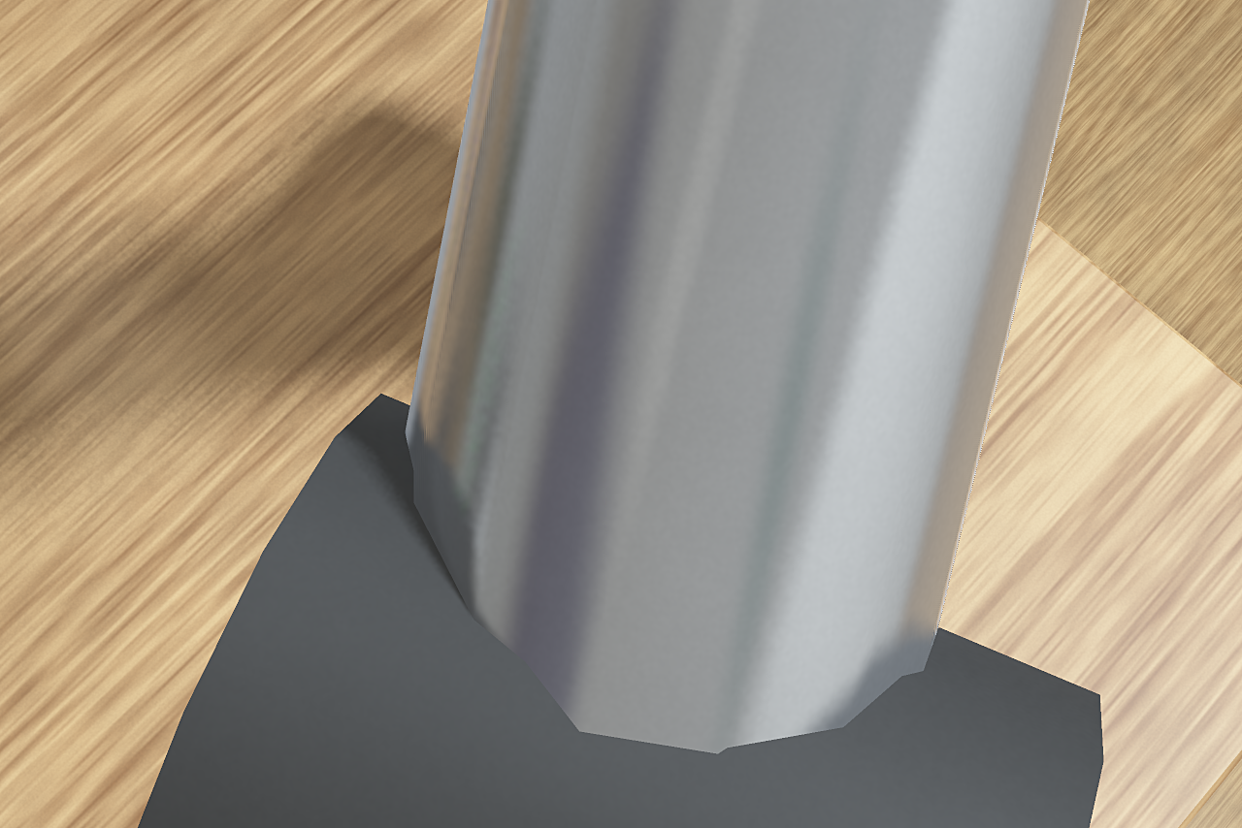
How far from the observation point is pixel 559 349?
22.6 centimetres

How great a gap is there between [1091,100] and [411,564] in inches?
62.54

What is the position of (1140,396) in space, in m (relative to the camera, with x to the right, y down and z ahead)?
(0.173, -0.006, 0.773)

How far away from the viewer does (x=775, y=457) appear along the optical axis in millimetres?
223

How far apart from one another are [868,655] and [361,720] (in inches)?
2.02

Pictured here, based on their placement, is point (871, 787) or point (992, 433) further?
point (992, 433)

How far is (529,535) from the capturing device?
229 millimetres

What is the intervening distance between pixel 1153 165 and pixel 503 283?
1.577 m

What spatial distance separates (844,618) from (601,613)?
0.081 feet

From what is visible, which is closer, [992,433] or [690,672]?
[690,672]

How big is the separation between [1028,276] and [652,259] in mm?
580

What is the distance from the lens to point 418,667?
229 mm

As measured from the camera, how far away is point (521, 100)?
0.229 metres

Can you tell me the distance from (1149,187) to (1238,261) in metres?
0.086

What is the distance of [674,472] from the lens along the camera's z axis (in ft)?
0.732

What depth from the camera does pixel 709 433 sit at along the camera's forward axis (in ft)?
0.730

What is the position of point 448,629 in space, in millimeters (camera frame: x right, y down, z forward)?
(-17, 21, 231)

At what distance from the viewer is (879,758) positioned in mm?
233

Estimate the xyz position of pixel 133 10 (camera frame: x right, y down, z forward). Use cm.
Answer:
(-16.6, -13.8, 79.2)

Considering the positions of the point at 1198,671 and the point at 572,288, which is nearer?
the point at 572,288

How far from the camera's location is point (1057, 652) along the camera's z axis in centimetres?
74.1
